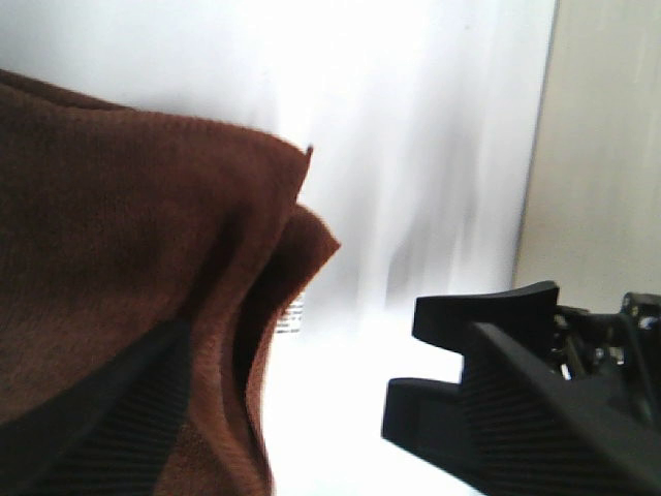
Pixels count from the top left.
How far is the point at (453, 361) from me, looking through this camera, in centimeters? about 35.9 centimeters
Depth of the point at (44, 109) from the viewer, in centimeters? about 14.7 centimeters
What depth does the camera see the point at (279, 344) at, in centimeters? about 23.9 centimeters
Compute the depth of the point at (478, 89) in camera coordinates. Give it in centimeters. about 33.3 centimeters
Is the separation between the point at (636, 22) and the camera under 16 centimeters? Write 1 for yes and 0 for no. 0
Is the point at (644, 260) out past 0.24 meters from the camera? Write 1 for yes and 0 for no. 1
